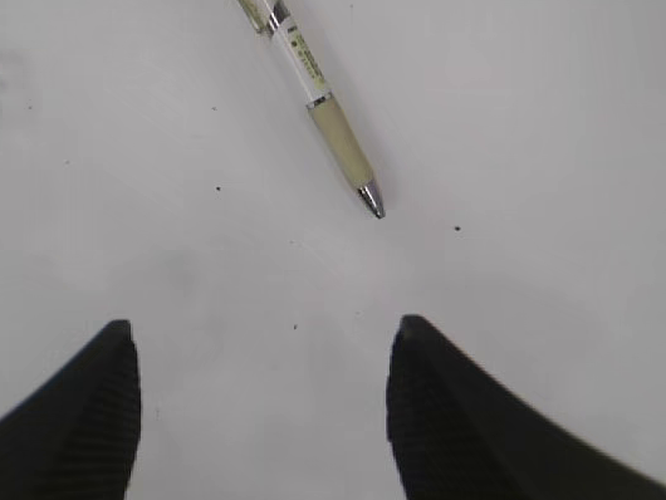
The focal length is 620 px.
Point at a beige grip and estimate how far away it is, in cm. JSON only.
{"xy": [329, 116], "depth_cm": 24.2}
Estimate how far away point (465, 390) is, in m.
0.089
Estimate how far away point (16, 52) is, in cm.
25.0
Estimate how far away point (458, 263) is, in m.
0.260
